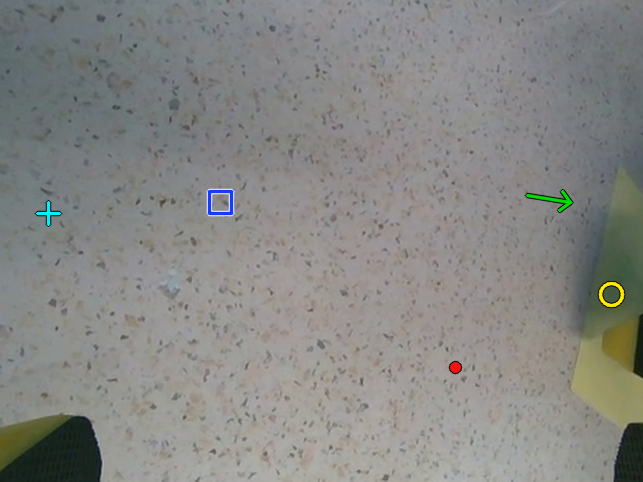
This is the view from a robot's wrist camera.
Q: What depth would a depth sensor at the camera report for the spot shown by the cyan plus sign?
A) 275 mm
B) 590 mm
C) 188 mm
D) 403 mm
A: C)
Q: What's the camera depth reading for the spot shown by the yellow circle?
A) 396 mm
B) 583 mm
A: A)
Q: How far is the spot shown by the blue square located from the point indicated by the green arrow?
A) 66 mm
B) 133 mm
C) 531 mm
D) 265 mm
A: D)
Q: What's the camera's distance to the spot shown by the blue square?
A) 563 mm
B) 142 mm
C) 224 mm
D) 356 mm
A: C)
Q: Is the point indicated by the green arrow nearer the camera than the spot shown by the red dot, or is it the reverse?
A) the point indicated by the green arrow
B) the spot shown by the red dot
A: B)
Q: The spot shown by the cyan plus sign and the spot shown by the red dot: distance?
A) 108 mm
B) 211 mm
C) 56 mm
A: B)
